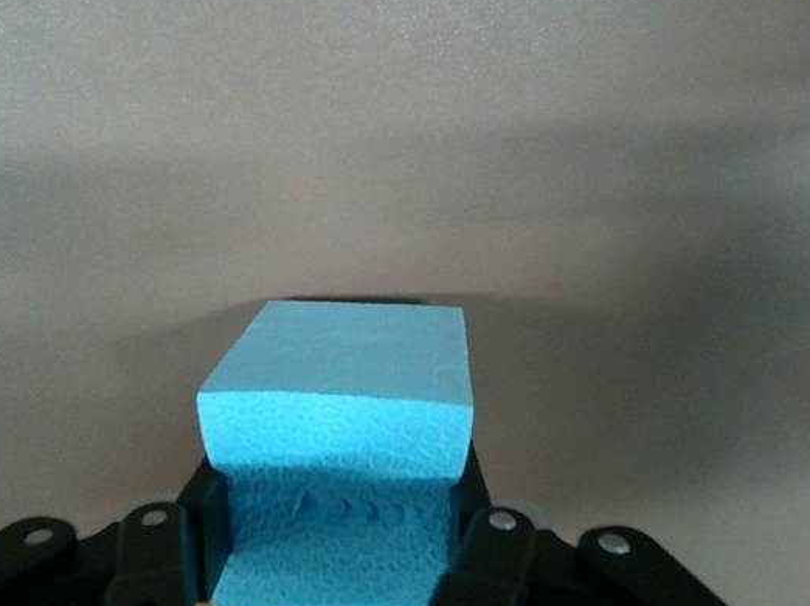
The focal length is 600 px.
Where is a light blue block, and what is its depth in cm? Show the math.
Location: (337, 406)
Edges: (210, 458), (462, 465)
Apparent size = √((462 - 210)² + (465 - 458)²) = 252 px
True size ≈ 5.6 cm
Depth = focal length × true size / apparent size = 600 × 5.6 / 252 = 13.3 cm
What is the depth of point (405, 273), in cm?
19.8
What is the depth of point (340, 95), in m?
0.181
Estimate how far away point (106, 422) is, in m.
0.195
